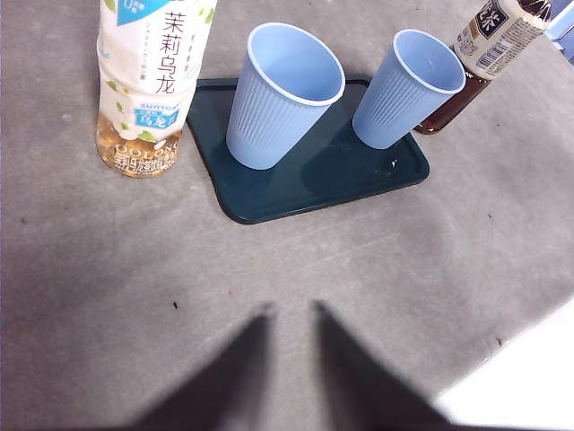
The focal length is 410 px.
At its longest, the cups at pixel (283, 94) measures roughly 12.2 cm.
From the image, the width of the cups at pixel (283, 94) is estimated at 7.5 cm.
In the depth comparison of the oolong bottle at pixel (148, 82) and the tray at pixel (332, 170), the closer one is the oolong bottle.
